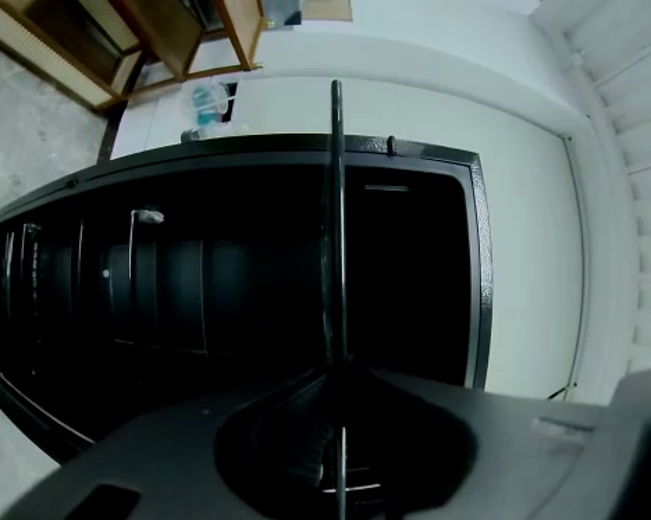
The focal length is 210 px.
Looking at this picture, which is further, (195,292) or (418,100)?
(418,100)

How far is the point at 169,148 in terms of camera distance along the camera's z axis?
0.577 feet

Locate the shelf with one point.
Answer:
(405, 262)

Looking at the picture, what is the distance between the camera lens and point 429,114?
764mm

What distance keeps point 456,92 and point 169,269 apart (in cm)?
135.7

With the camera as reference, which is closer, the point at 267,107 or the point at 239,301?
the point at 239,301

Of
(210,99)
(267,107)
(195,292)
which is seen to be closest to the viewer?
(195,292)

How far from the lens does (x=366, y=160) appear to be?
0.19 metres

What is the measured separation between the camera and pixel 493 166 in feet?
2.57

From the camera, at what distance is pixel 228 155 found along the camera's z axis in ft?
0.59

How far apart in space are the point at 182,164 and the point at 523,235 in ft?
4.15

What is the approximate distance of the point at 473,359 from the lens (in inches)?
7.11

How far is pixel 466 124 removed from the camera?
0.78m

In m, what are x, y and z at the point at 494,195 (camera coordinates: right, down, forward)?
(0.771, -0.299, 0.781)

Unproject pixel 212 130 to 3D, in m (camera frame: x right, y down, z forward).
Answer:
(-0.411, -0.470, 0.638)

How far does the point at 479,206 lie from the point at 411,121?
80.4 centimetres

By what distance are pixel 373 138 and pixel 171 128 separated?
2.494 ft

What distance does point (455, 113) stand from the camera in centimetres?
77.3
